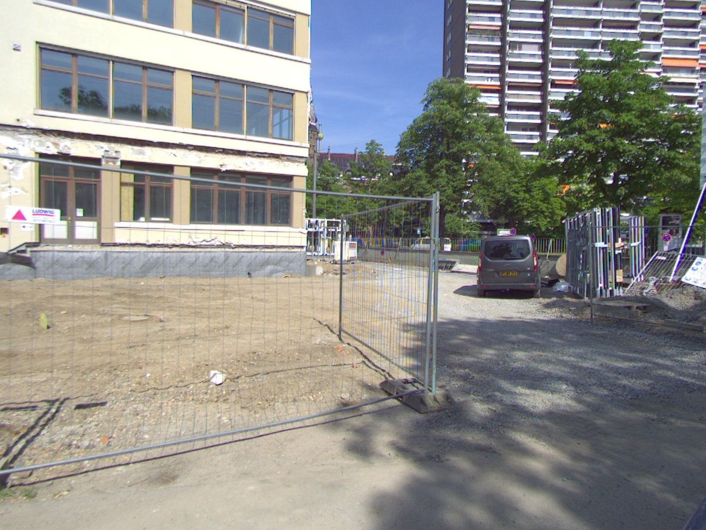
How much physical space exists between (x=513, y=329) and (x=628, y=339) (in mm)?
1870

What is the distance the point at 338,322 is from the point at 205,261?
591 inches

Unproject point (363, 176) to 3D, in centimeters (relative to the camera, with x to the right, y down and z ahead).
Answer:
(95, -799, 4416)

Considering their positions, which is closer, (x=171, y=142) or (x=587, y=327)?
(x=587, y=327)

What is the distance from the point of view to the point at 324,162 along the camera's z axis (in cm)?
5183

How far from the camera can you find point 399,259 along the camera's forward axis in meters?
32.5

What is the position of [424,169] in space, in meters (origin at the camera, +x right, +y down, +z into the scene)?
(4.87, -6.30, 32.45)

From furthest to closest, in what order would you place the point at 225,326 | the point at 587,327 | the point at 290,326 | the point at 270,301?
the point at 270,301 > the point at 587,327 > the point at 290,326 > the point at 225,326

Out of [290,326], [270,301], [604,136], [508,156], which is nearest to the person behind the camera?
[290,326]

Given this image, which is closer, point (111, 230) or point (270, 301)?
point (270, 301)

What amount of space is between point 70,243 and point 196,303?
38.7 feet

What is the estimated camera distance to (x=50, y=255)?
751 inches

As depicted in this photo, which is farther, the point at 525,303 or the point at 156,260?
the point at 156,260

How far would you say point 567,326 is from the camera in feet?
30.9

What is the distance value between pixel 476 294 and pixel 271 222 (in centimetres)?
1246

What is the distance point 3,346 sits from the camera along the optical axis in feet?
21.0

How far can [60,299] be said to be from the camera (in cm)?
1057

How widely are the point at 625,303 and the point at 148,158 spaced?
1885cm

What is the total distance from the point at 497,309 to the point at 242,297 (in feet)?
21.0

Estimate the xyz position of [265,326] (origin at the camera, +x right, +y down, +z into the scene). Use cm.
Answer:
(-154, 104, 838)

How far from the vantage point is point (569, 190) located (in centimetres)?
5530

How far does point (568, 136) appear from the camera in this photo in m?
22.8

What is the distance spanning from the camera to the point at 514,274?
13.6 metres
